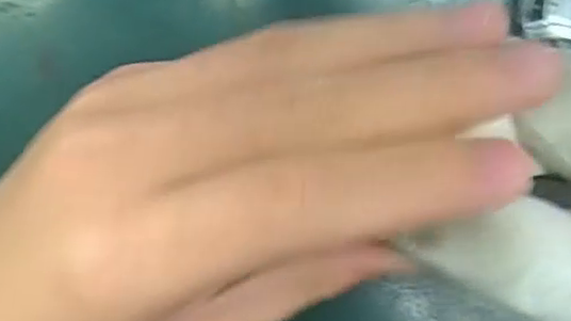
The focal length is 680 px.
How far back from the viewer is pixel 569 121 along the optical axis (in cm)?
15.6

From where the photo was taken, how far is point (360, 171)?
123 mm

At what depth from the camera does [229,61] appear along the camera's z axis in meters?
0.153

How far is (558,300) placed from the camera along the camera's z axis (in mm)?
155

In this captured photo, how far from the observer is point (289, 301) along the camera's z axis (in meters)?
0.174

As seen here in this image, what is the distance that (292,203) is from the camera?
0.394 ft

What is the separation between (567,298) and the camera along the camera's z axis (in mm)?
154

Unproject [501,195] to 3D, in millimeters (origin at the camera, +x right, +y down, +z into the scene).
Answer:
(40, 6, 129)

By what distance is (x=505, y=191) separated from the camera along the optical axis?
12.9 cm

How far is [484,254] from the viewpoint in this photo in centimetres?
15.3
